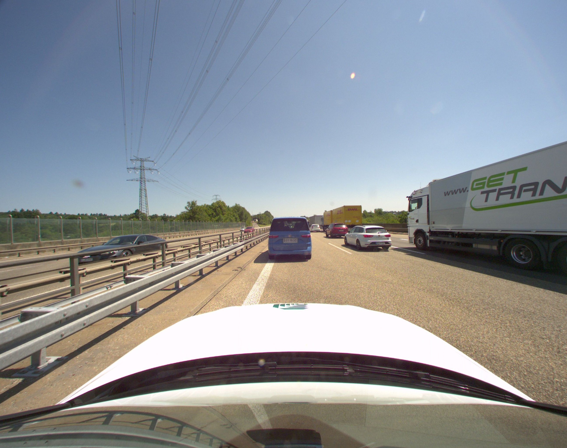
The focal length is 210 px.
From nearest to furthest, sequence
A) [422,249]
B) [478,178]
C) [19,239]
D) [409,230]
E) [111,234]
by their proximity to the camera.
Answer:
[478,178]
[422,249]
[409,230]
[19,239]
[111,234]

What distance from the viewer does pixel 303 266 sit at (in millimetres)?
7707

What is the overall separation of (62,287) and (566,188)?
14296mm

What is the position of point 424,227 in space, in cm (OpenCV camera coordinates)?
(749, 24, 1163)

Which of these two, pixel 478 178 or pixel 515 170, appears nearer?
pixel 515 170

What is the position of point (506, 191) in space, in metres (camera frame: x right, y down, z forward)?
(7.39, -1.05, 7.15)

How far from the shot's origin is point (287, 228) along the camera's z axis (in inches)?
365

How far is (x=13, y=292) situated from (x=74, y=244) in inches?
1079

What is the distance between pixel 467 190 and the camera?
28.6 feet

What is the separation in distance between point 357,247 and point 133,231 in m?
34.4

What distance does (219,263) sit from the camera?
306 inches

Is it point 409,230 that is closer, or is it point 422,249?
point 422,249

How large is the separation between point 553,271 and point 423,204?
19.3 ft

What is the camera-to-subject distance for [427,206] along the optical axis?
12.9m

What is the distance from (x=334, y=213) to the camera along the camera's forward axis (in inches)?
1416

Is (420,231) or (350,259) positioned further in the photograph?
(420,231)

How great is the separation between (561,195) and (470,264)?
3031 mm

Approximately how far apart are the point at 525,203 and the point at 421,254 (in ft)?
13.9

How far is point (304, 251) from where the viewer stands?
8.79m

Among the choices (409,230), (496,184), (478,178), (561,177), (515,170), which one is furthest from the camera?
(409,230)

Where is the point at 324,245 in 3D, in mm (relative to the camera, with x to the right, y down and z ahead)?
(2566, 1584, 14864)

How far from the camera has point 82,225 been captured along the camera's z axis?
24711 millimetres

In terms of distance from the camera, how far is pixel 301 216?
31.2ft
